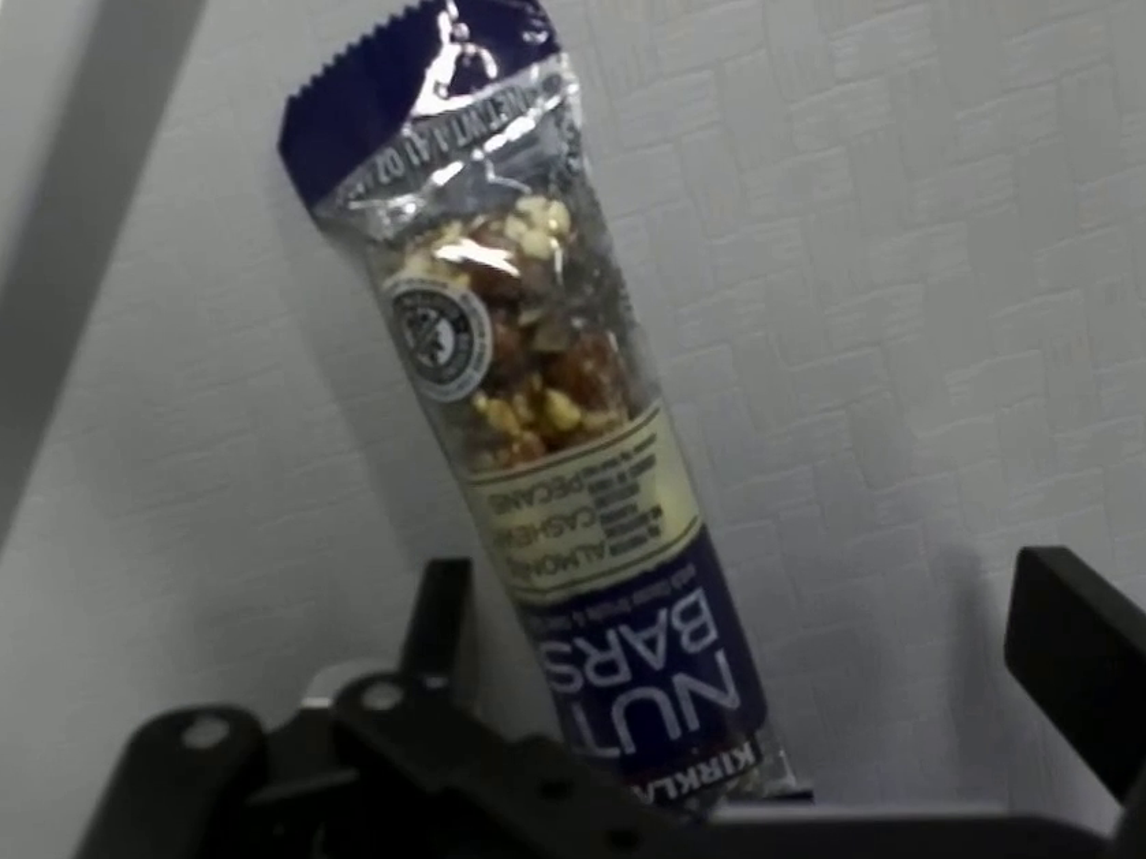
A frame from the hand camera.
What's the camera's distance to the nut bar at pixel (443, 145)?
14.6 cm.

